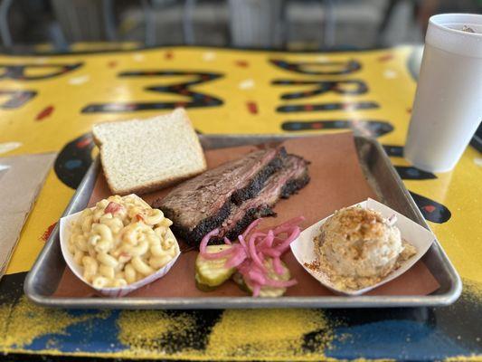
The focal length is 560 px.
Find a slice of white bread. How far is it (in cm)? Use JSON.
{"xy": [148, 152], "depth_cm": 58.3}
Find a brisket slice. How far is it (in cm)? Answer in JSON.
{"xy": [218, 193], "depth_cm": 51.0}
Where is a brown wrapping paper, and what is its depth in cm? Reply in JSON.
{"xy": [309, 204], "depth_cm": 53.3}
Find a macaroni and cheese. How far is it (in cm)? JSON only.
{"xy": [121, 242], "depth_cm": 43.0}
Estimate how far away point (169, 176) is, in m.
0.561
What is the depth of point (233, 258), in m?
0.441
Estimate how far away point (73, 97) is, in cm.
76.1
